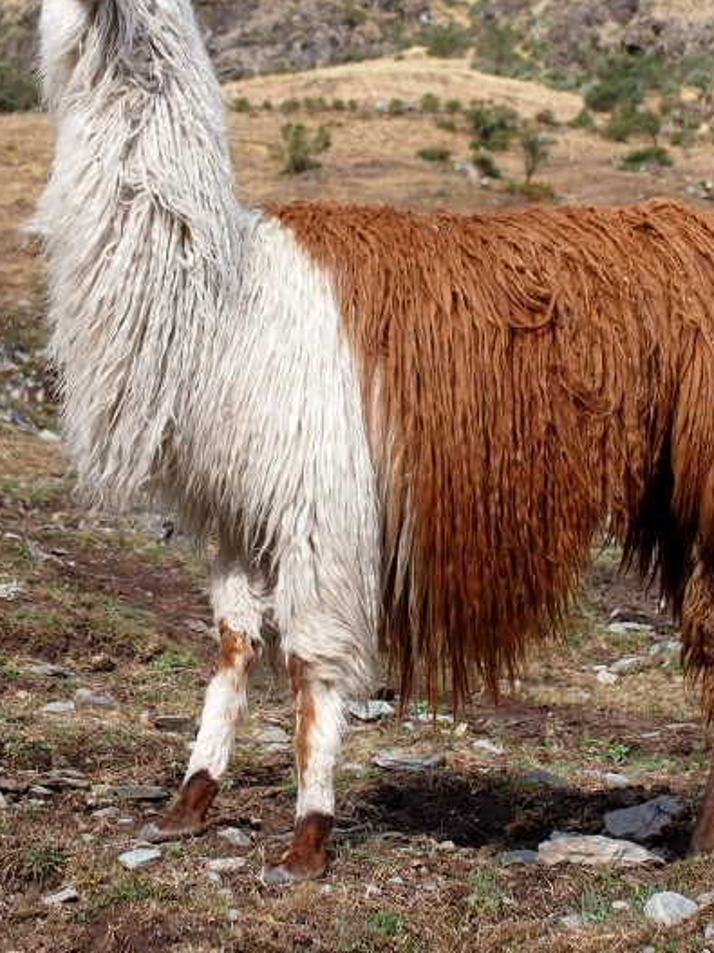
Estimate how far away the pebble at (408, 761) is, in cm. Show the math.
Opposite edges: (373, 759), (443, 763)
Actual size ≈ 29.1 cm
Size in pixels = √((443 - 373)² + (763 - 759)²) = 70 px
Focal length ≈ 1530 px
Depth = focal length · actual size / size in pixels = 1530 · 29.1 / 70 = 636.0 cm
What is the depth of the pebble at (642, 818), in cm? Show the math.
Opposite edges: (604, 832), (680, 808)
Actual size ≈ 28.7 cm
Size in pixels = √((680 - 604)² + (832 - 808)²) = 80 px
Depth = focal length · actual size / size in pixels = 1530 · 28.7 / 80 = 548.9 cm
